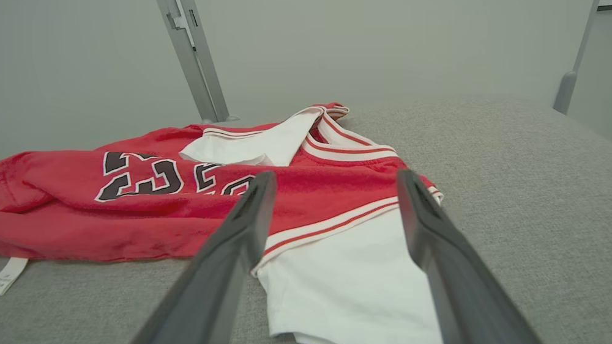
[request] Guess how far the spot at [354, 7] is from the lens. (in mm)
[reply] 659
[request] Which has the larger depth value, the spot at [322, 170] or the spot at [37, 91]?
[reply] spot at [37, 91]
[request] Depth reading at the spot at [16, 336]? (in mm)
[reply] 210
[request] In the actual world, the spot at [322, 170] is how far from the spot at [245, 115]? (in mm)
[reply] 573
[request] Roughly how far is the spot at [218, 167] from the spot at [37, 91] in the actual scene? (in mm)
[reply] 760
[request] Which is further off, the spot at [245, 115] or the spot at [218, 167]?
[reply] spot at [245, 115]
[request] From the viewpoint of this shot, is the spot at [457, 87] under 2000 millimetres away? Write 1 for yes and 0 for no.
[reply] 1
